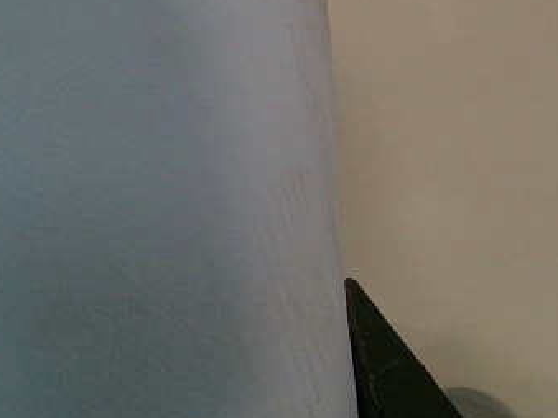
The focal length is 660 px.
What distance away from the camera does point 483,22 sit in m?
0.25

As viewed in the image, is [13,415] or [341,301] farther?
[341,301]

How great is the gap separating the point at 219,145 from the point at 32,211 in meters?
0.02

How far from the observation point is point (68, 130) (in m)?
0.06

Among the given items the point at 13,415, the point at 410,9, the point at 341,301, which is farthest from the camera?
the point at 410,9

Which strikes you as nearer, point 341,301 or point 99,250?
point 99,250

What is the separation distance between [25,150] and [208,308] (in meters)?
0.02

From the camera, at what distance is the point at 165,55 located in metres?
0.07

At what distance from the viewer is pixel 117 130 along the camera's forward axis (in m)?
0.07

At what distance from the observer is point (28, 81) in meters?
0.06

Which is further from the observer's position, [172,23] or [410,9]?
[410,9]

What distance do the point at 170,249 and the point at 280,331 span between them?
1.6 centimetres

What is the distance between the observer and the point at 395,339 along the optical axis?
8.6 centimetres

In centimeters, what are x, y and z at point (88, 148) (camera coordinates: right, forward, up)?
(-1.9, 6.3, 0.6)

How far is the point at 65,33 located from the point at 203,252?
0.086 feet

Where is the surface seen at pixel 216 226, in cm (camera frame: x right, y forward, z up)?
(-0.7, 6.8, -0.2)

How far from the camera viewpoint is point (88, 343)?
0.202 ft

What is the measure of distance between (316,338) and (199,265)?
18 millimetres

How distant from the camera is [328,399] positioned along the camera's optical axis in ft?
0.24

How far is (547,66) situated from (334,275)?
0.20 meters

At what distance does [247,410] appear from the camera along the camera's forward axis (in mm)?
68

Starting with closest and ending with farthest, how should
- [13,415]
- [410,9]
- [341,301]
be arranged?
[13,415], [341,301], [410,9]

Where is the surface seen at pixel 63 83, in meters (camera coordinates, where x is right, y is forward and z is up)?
(-0.021, 0.063, 0.012)
